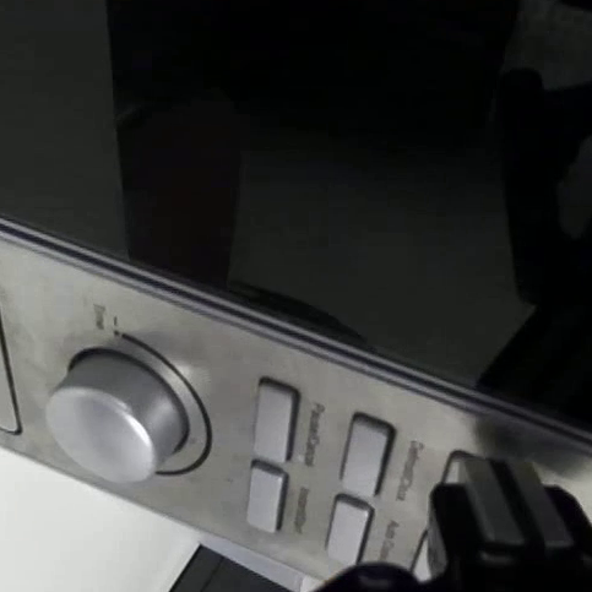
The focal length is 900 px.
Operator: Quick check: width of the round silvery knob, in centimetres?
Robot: approximately 2.9 centimeters
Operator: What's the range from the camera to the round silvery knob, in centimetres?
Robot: approximately 19.8 centimeters
